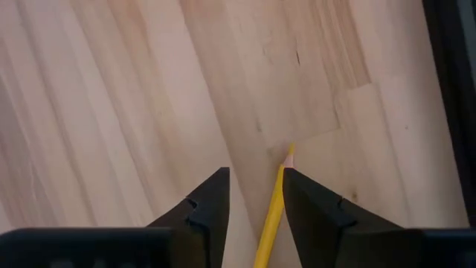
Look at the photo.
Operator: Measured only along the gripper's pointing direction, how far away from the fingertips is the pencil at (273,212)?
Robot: 2.4 cm
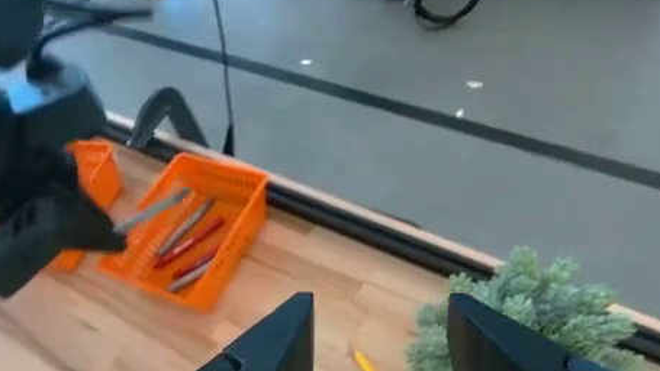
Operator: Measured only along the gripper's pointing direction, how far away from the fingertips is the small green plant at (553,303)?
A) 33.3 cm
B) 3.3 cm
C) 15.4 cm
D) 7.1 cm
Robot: C)
